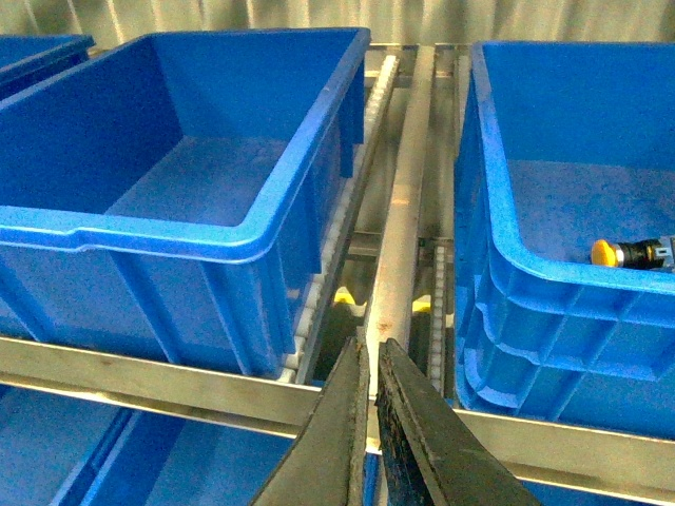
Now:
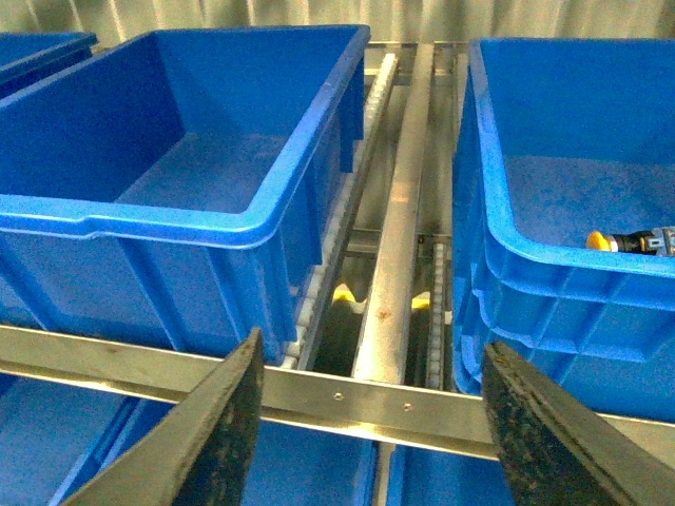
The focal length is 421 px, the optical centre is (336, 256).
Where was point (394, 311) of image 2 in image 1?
[395, 322]
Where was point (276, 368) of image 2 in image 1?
[274, 382]
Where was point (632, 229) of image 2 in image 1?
[638, 237]
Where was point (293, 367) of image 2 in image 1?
[291, 380]
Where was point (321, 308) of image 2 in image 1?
[320, 317]
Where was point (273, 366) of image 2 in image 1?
[271, 379]
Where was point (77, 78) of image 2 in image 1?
[72, 82]
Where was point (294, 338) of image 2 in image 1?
[293, 350]
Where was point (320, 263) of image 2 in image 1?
[319, 271]
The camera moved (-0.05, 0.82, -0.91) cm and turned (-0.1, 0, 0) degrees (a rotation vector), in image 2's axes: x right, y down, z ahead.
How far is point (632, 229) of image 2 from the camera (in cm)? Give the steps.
Match in image 1: (638, 237)
Lens distortion: small
Corrected for the turn = (638, 237) rotated by (0.1, 0, 0) degrees = (638, 236)
Shift in y = 236 - 229 = 7 px, too small to triangulate
Depth by eye ~ 49.5 cm
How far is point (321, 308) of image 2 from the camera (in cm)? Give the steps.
Match in image 1: (320, 317)
Lens distortion: small
Corrected for the turn = (320, 317) rotated by (0.1, 0, 0) degrees = (320, 316)
Shift in y = 316 - 308 = 8 px, too small to triangulate
Depth by eye ~ 42.4 cm
